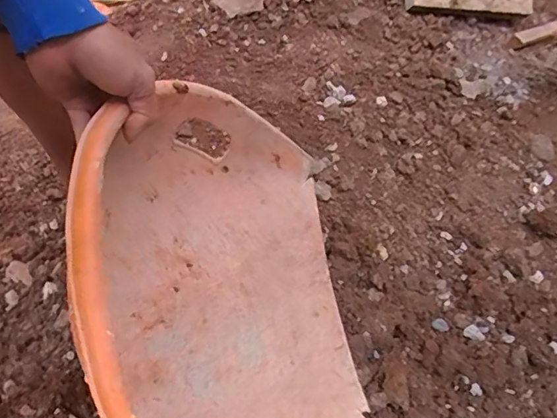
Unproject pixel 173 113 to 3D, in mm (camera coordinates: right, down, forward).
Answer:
(-107, -97, 499)

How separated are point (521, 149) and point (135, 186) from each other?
0.747 m

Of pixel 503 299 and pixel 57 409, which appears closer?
pixel 57 409

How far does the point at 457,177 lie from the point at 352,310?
0.332 meters

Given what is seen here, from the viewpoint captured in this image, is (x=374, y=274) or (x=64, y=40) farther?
(x=374, y=274)

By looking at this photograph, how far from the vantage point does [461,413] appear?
0.765 metres

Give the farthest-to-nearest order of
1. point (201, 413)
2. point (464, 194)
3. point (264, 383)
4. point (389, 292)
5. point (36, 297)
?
point (464, 194)
point (389, 292)
point (36, 297)
point (264, 383)
point (201, 413)

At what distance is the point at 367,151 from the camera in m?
0.871

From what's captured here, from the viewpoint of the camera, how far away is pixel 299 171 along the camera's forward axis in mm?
666

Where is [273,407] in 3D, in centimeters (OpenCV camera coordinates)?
(-0.6, 21.2, 52.9)

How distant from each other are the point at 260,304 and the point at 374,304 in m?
0.292

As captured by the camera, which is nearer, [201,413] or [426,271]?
[201,413]

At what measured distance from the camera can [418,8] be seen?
40.84 inches

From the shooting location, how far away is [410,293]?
819mm

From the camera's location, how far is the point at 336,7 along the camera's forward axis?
39.49 inches

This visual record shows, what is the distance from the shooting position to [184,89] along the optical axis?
0.478 metres

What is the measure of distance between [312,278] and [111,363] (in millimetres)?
374

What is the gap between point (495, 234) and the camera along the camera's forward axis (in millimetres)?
887

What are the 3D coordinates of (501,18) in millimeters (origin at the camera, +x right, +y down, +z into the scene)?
(475, -405, 1081)

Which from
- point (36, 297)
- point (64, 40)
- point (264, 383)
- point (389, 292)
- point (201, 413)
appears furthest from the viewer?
point (389, 292)

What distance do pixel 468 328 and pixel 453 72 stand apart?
47.9cm

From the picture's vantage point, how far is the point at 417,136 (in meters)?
0.913

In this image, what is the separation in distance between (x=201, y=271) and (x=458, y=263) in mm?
512
